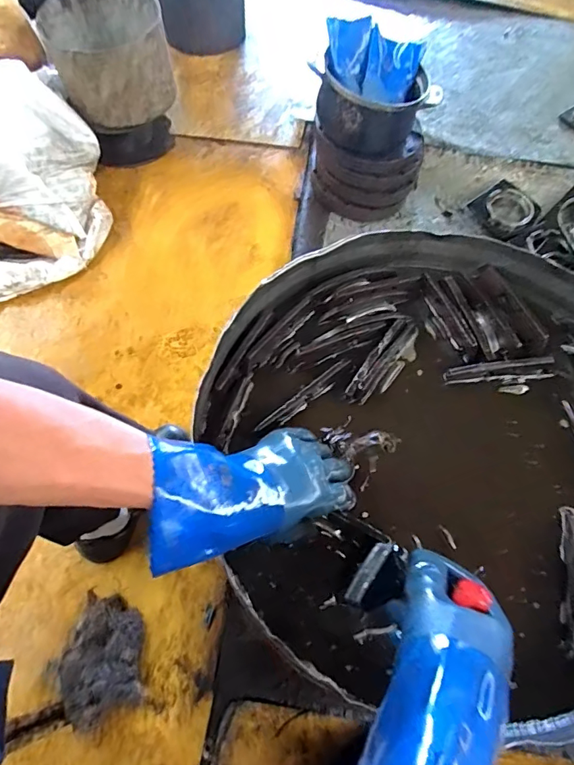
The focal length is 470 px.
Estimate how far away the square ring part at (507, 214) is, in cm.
123.6
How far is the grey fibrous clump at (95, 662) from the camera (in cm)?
76.2
